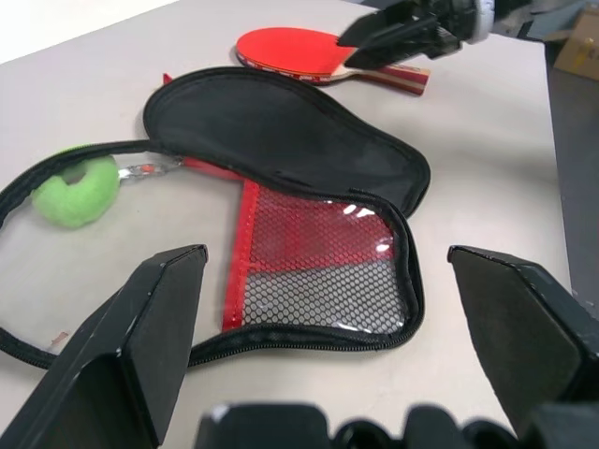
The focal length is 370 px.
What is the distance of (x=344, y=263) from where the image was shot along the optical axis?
25.3 cm

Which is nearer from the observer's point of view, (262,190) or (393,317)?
(393,317)

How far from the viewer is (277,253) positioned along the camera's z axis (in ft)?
0.817

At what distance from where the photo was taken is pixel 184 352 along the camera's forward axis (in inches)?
3.34

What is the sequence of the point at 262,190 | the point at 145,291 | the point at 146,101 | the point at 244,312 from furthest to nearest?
the point at 146,101 → the point at 262,190 → the point at 244,312 → the point at 145,291

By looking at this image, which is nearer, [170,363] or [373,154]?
[170,363]

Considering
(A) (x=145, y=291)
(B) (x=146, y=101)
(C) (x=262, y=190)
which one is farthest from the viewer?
(B) (x=146, y=101)

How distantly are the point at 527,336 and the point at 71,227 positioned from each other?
27.6 cm

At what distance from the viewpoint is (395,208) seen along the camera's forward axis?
0.275m

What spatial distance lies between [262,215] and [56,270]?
138mm

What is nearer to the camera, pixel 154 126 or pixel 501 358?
pixel 501 358

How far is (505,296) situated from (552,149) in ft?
1.278

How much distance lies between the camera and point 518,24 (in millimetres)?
284

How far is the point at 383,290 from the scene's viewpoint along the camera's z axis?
24.0 centimetres

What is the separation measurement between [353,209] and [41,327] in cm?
21.4

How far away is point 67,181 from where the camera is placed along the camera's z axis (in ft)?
0.868

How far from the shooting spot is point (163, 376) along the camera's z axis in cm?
7.1

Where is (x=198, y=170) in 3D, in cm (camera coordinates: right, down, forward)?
(-8.3, -4.6, 30.5)

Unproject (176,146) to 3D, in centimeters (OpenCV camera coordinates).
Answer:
(-10.0, -6.6, 30.0)

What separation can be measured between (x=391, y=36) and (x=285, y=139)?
4.98 inches

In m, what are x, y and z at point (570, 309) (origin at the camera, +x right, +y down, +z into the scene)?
(0.049, 0.015, 0.065)

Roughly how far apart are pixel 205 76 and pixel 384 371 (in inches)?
14.16

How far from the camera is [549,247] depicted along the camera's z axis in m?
0.280
